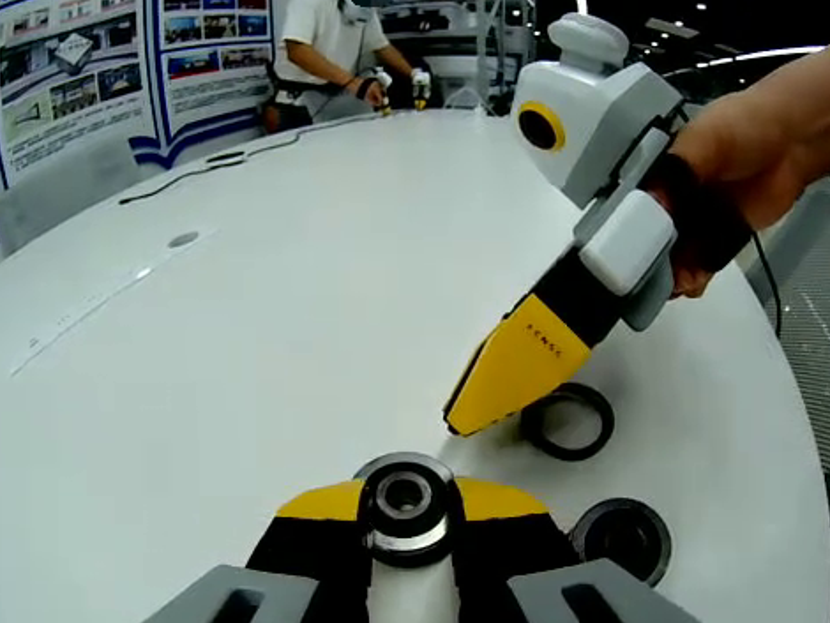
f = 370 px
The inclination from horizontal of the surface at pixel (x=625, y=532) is 3°.
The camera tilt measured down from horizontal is 35°.
